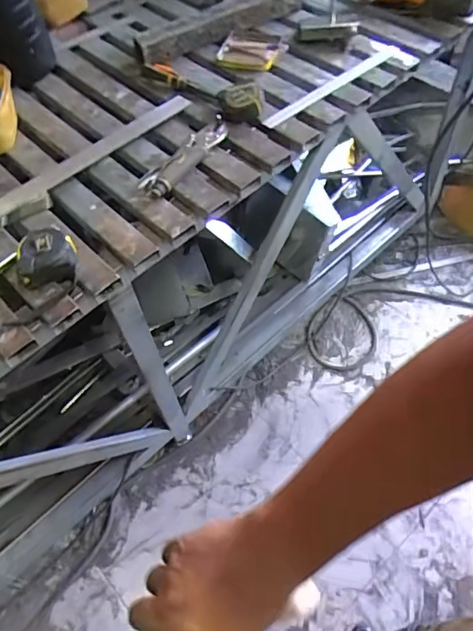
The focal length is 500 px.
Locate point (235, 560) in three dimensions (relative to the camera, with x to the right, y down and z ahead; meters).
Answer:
(-0.001, 0.187, 0.386)

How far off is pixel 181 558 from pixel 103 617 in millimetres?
1050

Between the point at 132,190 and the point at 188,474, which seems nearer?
the point at 132,190

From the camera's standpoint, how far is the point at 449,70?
1621 mm

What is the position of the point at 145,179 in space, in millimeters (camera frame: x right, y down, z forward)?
(-155, -232, 861)

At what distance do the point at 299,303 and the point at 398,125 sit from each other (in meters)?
0.74

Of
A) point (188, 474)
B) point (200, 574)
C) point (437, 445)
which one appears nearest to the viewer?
point (437, 445)

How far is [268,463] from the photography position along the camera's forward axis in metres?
1.47

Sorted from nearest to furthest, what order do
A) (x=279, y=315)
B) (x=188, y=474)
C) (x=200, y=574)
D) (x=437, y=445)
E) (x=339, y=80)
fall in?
(x=437, y=445)
(x=200, y=574)
(x=339, y=80)
(x=188, y=474)
(x=279, y=315)

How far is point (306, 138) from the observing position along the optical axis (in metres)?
0.93

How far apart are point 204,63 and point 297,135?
12.07 inches

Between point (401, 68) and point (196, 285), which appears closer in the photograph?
point (401, 68)

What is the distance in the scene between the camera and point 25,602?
51.13 inches

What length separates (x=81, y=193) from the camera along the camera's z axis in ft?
2.85

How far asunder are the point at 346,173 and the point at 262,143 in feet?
3.11

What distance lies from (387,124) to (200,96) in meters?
1.01

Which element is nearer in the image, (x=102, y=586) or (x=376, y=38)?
(x=376, y=38)

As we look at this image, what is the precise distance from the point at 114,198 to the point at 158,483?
890 millimetres

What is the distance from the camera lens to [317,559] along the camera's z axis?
374mm

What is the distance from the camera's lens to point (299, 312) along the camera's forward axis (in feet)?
5.33

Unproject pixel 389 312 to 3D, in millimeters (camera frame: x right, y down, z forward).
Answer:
(510, -11, 1689)

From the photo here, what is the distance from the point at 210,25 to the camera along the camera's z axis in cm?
110.2

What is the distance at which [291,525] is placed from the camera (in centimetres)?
38.2
